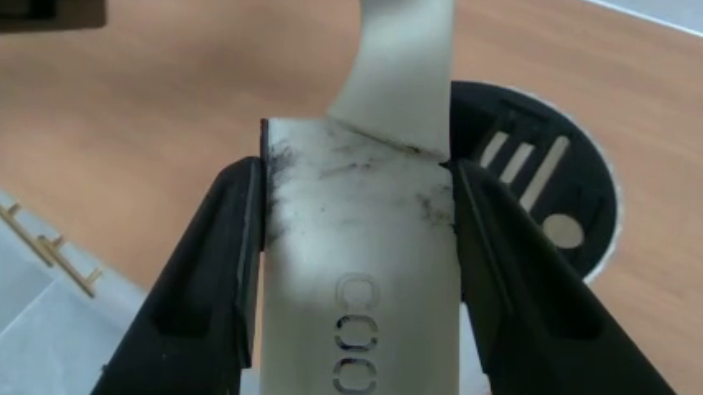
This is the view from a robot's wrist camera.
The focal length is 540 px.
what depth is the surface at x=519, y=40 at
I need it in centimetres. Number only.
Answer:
65.4
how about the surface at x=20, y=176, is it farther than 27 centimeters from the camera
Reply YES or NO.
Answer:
YES
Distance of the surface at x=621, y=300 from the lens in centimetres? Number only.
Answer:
46.5
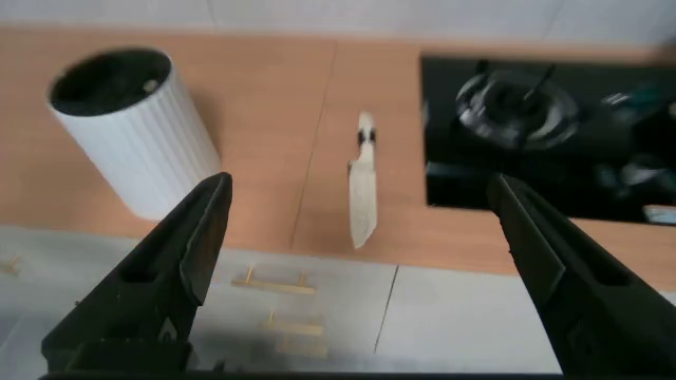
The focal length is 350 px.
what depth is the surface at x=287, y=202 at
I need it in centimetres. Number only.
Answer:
52.6
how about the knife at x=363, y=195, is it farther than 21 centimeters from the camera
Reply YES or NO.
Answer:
YES
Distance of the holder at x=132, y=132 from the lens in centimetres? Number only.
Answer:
38.3
